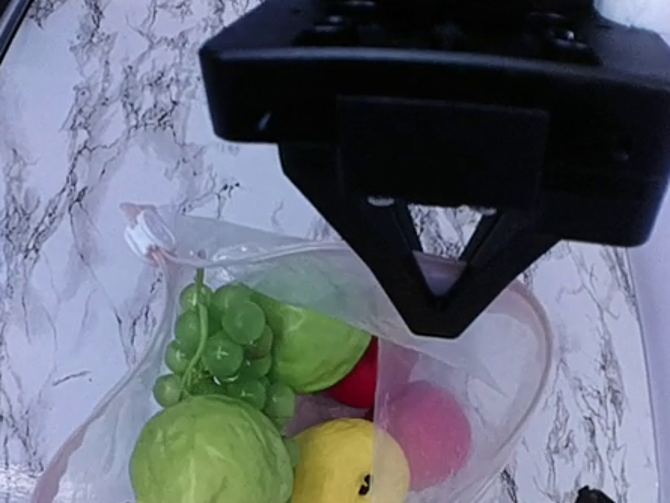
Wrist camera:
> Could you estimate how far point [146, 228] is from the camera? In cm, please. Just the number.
36.3
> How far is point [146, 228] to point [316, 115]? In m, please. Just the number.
0.328
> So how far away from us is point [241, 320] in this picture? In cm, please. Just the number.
22.9
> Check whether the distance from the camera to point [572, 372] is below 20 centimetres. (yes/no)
No
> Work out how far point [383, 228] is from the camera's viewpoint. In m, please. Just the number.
0.121
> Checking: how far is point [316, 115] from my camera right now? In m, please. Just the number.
0.064
